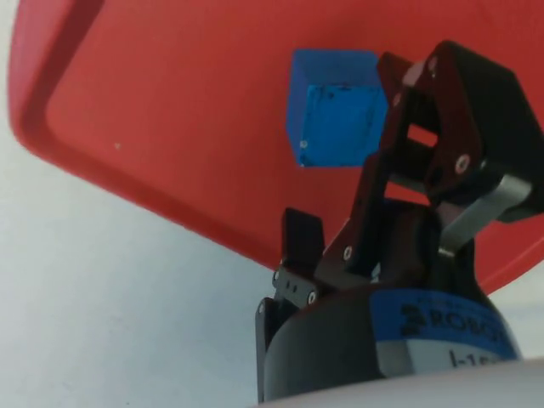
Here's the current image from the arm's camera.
**Question:** Find which of point (129, 111) and point (319, 76) lies farther from the camera.
(A) point (129, 111)
(B) point (319, 76)
**Answer:** (A)

**Question:** depth from camera for point (166, 353)
(A) 21.6 cm
(B) 45.5 cm
(C) 10.3 cm
(D) 95.7 cm
**Answer:** (B)

**Question:** What's the camera depth reading for point (142, 140)?
(A) 197.4 cm
(B) 107.5 cm
(C) 58.6 cm
(D) 31.9 cm
**Answer:** (D)

**Question:** I want the one farther from the camera, point (217, 381) or point (106, 47).
(A) point (106, 47)
(B) point (217, 381)
**Answer:** (B)

